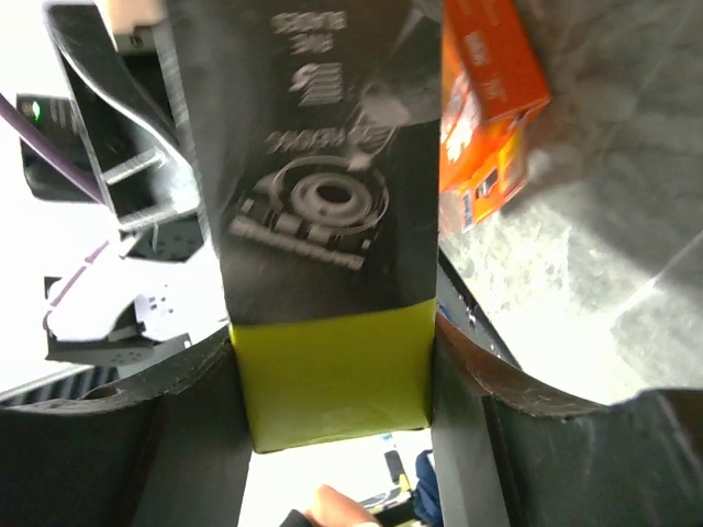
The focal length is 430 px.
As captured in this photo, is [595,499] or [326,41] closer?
[595,499]

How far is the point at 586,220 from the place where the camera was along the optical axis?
0.167 m

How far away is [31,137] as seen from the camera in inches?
9.30

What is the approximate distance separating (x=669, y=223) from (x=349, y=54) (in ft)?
0.348

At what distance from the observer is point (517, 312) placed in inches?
10.71

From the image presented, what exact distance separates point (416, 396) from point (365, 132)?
72 millimetres

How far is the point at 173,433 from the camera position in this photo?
0.074 meters

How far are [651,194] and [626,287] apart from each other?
0.135 ft

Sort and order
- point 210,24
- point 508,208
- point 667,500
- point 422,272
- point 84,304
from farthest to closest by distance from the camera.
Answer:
point 84,304 → point 508,208 → point 422,272 → point 210,24 → point 667,500

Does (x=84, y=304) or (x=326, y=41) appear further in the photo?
(x=84, y=304)

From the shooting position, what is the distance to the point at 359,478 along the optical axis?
2.460 m

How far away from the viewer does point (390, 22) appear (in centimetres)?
8.6

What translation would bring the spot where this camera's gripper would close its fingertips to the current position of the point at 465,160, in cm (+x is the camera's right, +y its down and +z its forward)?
(5.4, -6.5, 5.0)

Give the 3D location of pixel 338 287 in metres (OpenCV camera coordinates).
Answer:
(-0.005, 0.006, 0.105)

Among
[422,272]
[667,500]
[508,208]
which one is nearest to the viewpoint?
[667,500]

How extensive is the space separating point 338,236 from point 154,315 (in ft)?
1.585

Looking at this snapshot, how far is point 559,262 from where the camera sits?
7.80 inches

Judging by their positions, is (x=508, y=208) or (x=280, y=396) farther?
(x=508, y=208)

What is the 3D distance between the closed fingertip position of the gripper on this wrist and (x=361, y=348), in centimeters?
3.8

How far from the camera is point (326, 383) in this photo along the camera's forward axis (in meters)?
0.114

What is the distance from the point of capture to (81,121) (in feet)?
0.616

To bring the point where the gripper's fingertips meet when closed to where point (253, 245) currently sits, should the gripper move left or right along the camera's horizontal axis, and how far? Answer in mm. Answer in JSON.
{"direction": "left", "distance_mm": 19}

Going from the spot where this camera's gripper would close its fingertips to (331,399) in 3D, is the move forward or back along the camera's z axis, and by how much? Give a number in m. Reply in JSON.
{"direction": "back", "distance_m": 0.033}

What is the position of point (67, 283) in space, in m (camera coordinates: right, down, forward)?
(-0.298, 0.023, 0.436)

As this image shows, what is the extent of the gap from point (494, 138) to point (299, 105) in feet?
0.345

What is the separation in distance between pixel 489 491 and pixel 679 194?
10.1 cm

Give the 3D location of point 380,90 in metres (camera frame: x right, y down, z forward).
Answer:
(0.004, -0.036, 0.091)
